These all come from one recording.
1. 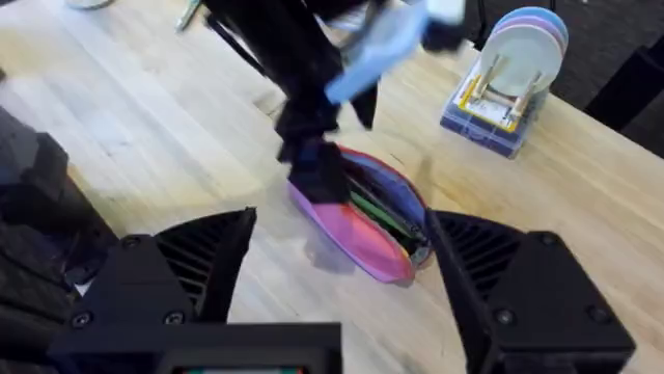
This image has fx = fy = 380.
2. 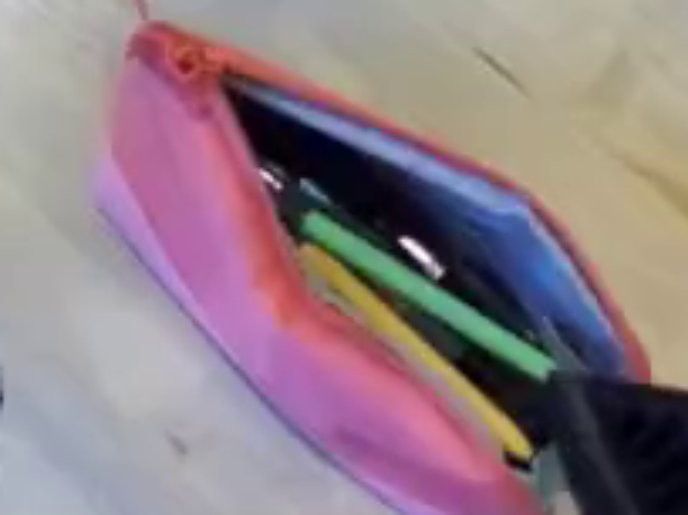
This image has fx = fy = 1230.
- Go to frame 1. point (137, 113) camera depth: 63.7 cm
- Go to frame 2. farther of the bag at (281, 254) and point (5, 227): point (5, 227)
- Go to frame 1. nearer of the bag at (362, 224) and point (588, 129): the bag at (362, 224)
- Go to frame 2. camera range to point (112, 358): 48.4 cm
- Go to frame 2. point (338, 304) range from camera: 45.9 cm
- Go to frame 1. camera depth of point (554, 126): 65.6 cm
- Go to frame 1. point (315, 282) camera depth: 50.4 cm
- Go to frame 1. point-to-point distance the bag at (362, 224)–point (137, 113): 43.9 cm
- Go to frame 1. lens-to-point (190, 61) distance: 70.4 cm
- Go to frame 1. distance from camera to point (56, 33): 72.7 cm
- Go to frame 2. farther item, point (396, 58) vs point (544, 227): point (396, 58)
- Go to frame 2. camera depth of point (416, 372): 40.8 cm
